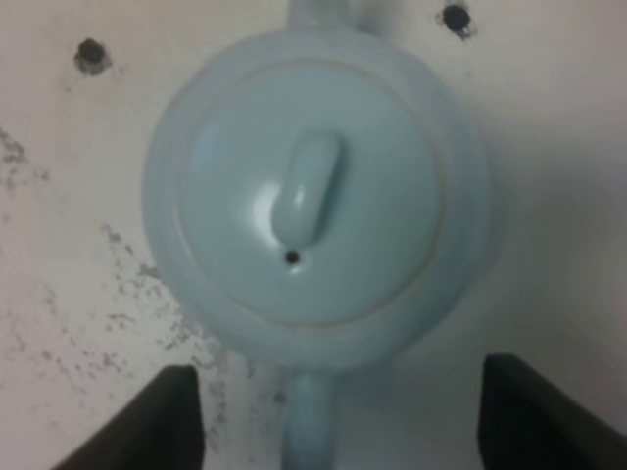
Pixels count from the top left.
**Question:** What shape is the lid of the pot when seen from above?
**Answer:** Round

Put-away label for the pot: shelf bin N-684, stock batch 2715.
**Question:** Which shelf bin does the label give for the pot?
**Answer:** The label gives shelf bin N-684 for the pot.

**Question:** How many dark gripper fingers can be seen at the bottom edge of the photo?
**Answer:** Two

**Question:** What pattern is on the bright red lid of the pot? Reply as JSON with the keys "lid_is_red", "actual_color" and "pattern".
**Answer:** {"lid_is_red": false, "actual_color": "pale blue-grey", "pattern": "none, it is plain"}

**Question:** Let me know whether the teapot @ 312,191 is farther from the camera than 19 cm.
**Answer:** no

